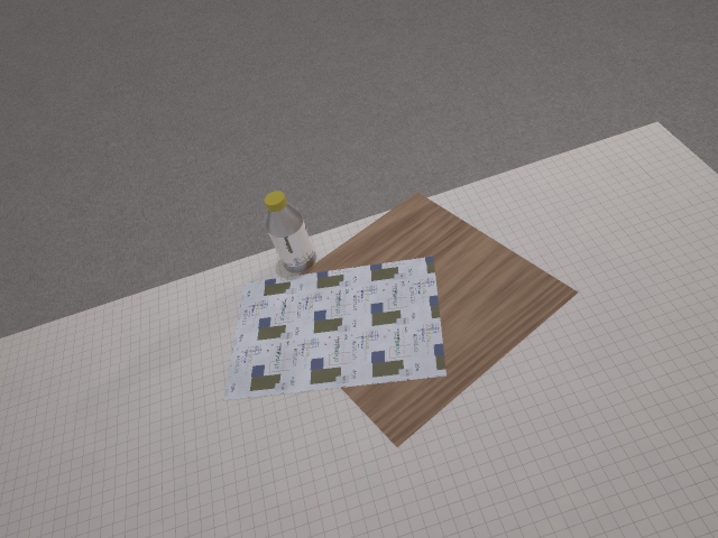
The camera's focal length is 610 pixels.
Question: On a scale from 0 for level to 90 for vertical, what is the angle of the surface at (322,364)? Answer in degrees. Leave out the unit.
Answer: 0

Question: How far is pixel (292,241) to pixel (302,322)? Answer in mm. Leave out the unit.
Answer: 120

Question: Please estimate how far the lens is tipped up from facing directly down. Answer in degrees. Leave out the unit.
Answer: 44

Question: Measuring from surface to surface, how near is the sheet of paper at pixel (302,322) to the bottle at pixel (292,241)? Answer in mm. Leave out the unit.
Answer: 5

